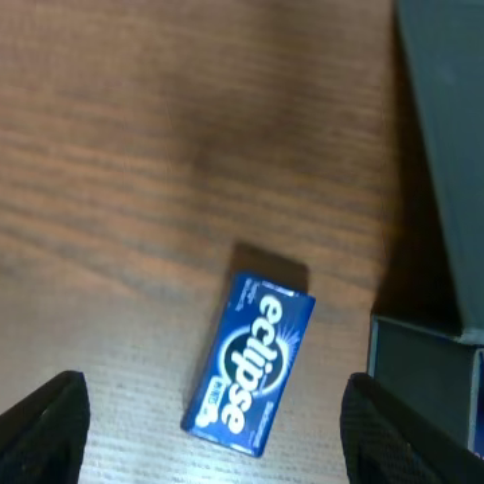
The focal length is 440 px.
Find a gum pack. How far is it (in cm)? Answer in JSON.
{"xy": [249, 366], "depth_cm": 19.5}
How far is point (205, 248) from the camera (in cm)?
22.0
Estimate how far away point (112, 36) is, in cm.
22.4
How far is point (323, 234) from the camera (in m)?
0.22
